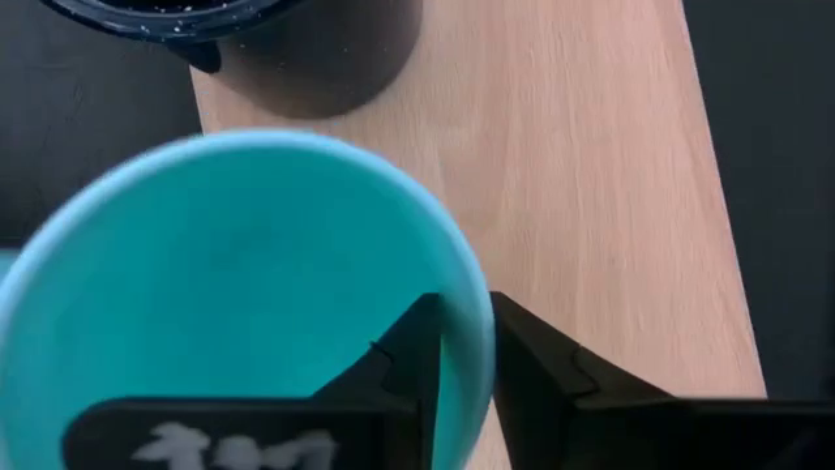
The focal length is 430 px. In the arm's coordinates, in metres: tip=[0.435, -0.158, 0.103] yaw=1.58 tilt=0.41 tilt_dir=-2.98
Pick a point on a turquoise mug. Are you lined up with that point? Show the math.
Turquoise mug: pixel (210, 281)
Spot straight below the gripper: (460, 309)
Gap right in the image ≈ -0.067 m
Gap up in the image ≈ 0.007 m
Image right, in the arm's axes = (cos(yaw), sin(yaw)) = (cos(1.58), sin(1.58)) = (-0.009, 1.000)
Image up, in the arm's axes = (-sin(yaw), cos(yaw)) = (-1.000, -0.009)
Move = gap right × image right + gap up × image up = -0.067 × (-0.009, 1.000) + 0.007 × (-1.000, -0.009) = (-0.006, -0.067) m
Goal = tip + move = (0.435, -0.158) + (-0.006, -0.067) = (0.429, -0.225) m
Distance to move = √((-0.006)² + (-0.067)²) = 0.067 m
Lined up (within 0.02 m)? 0.067 ≥ 0.02, so no
